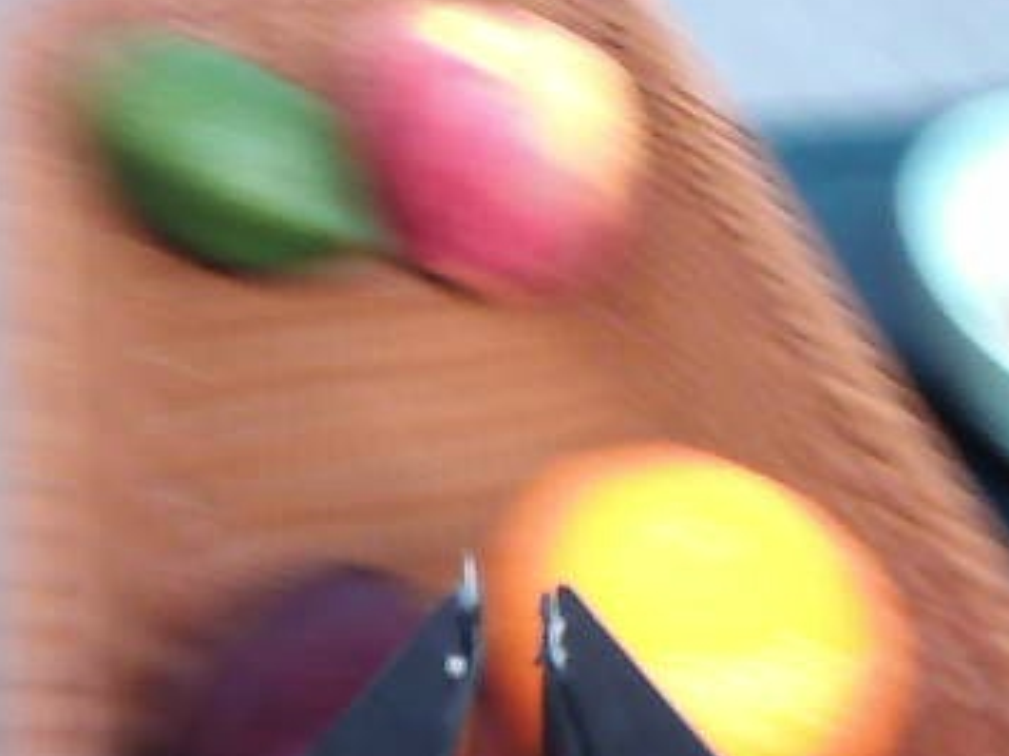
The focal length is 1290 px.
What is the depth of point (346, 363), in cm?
35.8
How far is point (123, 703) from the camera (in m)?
0.25
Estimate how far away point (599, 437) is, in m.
0.35
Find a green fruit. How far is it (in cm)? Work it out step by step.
Location: (237, 164)
Edges: (99, 96), (379, 237)
Size in pixels = √((379 - 99)² + (237 - 96)²) = 313 px
Actual size ≈ 8.4 cm
Depth = focal length × actual size / size in pixels = 1290 × 8.4 / 313 = 34.6 cm
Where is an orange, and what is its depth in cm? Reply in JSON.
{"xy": [762, 620], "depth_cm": 24.5}
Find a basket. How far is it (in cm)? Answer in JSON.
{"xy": [198, 432], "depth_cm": 33.7}
